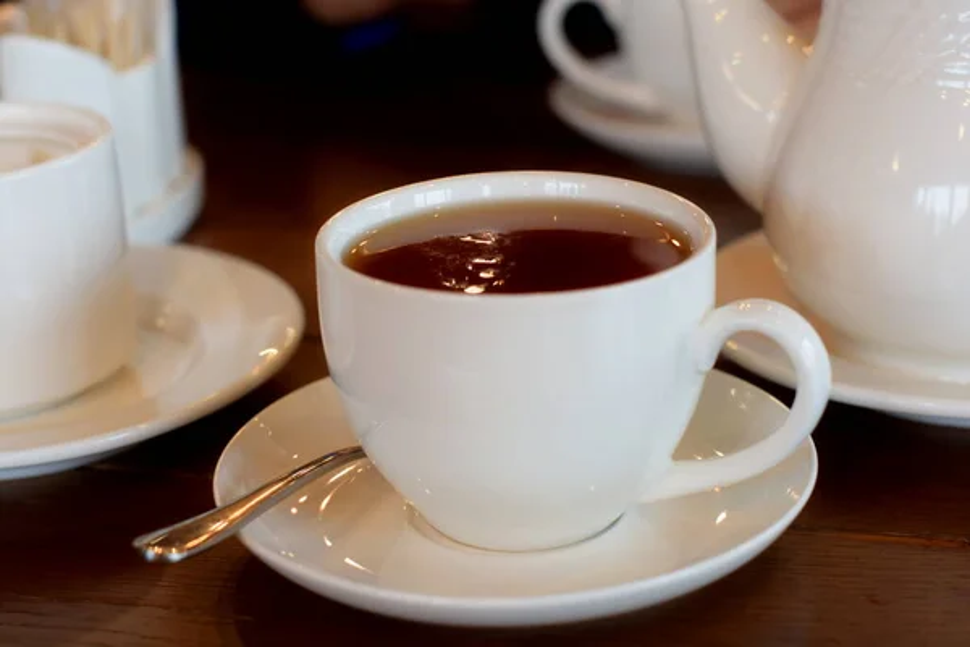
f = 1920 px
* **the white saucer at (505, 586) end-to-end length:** 14.6 centimeters
